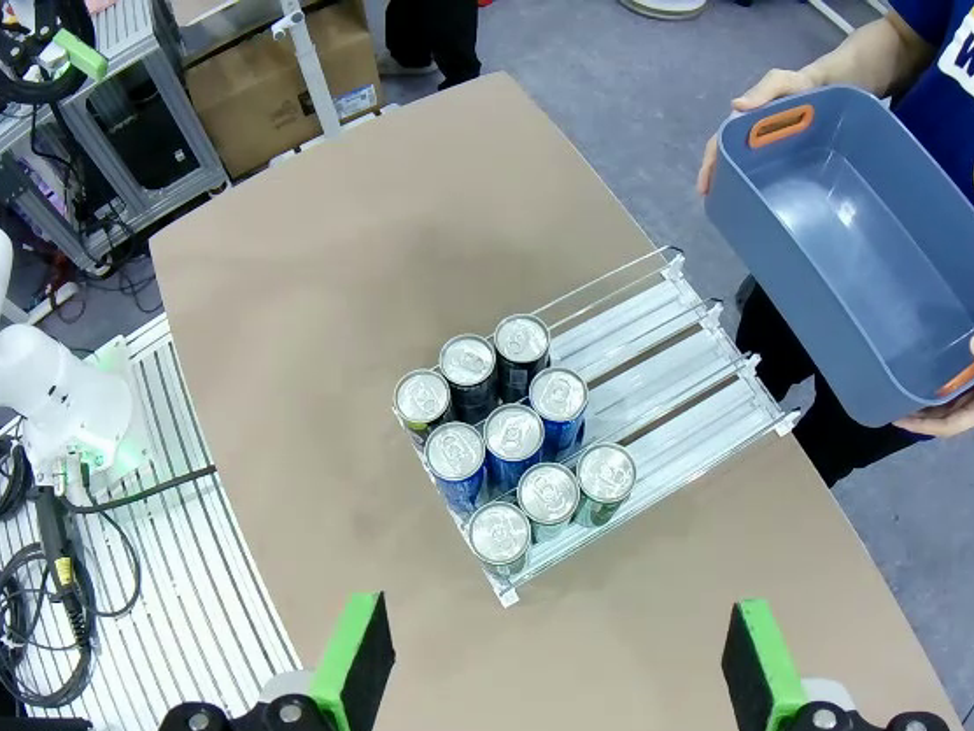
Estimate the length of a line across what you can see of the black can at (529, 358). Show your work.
Actual span ≈ 4.7 cm
Edges: (498, 358), (549, 358)
Span in the image = 549 - 498 = 51 px
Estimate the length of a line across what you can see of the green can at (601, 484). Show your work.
Actual span ≈ 4.4 cm
Edges: (580, 484), (632, 486)
Span in the image = √((632 - 580)² + (486 - 484)²) = 52 px
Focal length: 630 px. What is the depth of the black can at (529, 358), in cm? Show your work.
Distance = focal length × actual span / span in the image = 630 × 4.7 / 51 = 58.1 cm
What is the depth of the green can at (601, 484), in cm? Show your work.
Distance = focal length × actual span / span in the image = 630 × 4.4 / 52 = 53.3 cm
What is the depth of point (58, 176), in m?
1.566
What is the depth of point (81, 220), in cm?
155.6
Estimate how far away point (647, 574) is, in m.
0.638
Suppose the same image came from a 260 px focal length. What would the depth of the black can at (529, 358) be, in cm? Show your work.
Distance = focal length × actual span / span in the image = 260 × 4.7 / 51 = 24.0 cm
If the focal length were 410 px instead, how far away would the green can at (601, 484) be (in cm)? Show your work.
Distance = focal length × actual span / span in the image = 410 × 4.4 / 52 = 34.7 cm
